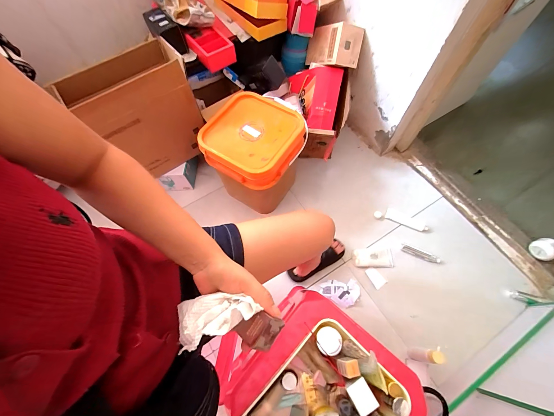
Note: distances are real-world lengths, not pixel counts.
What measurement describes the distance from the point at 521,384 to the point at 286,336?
2.486 ft

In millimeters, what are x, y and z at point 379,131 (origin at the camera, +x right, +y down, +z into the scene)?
(481, -356, 1155)

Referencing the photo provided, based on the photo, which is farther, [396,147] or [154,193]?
[396,147]

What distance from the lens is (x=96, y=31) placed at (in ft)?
3.853

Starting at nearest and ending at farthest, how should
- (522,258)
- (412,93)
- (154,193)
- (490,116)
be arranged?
(154,193), (412,93), (522,258), (490,116)

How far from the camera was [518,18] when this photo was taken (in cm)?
100.1

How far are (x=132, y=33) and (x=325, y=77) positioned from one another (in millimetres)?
943

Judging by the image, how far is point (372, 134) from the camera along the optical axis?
1197 millimetres

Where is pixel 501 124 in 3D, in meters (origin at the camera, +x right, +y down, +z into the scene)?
(1.190, -0.441, 1.308)

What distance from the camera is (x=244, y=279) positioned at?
1.024 feet

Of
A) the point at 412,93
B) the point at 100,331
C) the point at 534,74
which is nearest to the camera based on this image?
the point at 100,331

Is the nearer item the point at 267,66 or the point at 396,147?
the point at 267,66

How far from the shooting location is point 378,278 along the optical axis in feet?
3.194

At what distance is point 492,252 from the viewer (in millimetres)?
1008

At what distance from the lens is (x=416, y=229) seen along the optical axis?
3.463 feet

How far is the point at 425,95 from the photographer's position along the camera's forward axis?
962mm

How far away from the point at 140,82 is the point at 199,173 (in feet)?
1.452

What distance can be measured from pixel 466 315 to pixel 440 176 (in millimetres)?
627

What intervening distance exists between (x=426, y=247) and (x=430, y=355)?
1.394 feet

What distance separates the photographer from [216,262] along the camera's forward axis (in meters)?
0.323

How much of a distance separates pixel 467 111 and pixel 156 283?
178.4 cm

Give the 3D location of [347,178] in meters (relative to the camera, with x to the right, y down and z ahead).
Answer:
(0.331, -0.138, 1.161)

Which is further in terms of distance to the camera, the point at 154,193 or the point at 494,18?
the point at 494,18
